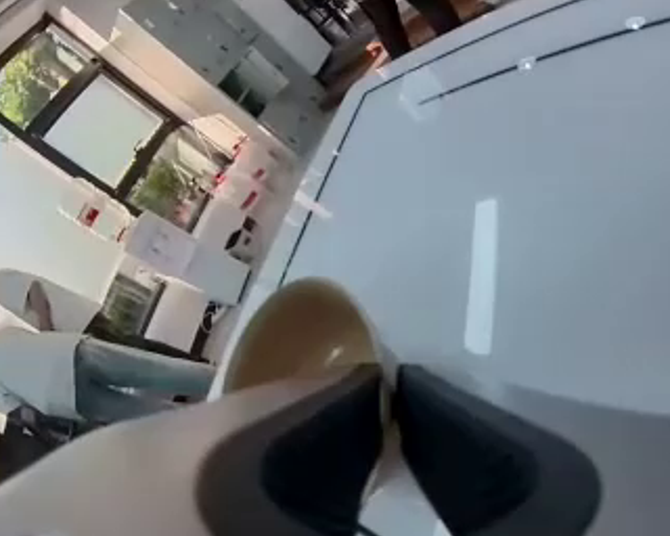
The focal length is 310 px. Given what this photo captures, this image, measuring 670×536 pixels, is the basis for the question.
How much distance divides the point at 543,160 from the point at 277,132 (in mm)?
2670

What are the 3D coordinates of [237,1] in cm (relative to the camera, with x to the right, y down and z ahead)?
(-97.9, -234.2, 222.1)

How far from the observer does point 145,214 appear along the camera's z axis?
6.186 feet

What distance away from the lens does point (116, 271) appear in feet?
7.729

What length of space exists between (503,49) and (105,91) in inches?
126.47

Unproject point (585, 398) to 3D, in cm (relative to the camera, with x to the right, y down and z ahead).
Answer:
(9.7, 5.8, 10.2)

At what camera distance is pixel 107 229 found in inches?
70.90

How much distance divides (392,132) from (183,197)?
2933mm

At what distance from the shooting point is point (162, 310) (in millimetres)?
2415

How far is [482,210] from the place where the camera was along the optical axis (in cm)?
17.4

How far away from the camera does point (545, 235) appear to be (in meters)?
0.139

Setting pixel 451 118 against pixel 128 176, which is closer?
pixel 451 118

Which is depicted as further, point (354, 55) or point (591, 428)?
point (354, 55)

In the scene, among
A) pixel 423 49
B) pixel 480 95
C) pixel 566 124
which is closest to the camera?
pixel 566 124

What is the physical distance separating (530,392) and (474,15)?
2439 millimetres

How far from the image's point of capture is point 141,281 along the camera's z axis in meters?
2.512

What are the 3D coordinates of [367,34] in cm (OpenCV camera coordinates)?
(25.9, -228.2, 256.9)

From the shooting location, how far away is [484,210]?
0.173 m

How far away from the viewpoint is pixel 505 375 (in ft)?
0.432

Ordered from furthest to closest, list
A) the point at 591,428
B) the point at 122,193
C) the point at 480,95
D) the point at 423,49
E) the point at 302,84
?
the point at 302,84, the point at 122,193, the point at 423,49, the point at 480,95, the point at 591,428

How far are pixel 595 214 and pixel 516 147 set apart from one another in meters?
0.073

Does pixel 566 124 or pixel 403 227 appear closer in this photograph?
pixel 566 124

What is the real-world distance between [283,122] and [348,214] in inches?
103.49
